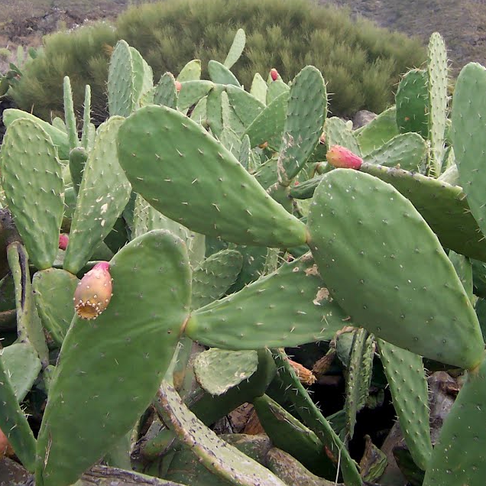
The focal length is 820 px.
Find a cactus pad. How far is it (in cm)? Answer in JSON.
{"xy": [114, 359], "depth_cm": 106.7}
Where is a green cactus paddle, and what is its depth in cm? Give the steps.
Position in the image: (199, 181)
Opposite edges: (121, 126), (296, 244)
Apparent size = sqrt((296 - 121)**2 + (244 - 126)**2) = 211 px
True size ~ 31.2 cm
Depth = focal length * true size / apparent size = 820 * 31.2 / 211 = 121.3 cm
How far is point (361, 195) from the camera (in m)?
1.069
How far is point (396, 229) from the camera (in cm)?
106.2
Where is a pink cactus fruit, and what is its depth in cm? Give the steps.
Position in the image: (94, 292)
Opposite edges: (82, 319), (105, 261)
Apparent size = sqrt((105 - 82)**2 + (319 - 261)**2) = 62 px
True size ~ 7.5 cm
Depth = focal length * true size / apparent size = 820 * 7.5 / 62 = 99.2 cm
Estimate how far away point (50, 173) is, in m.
1.559
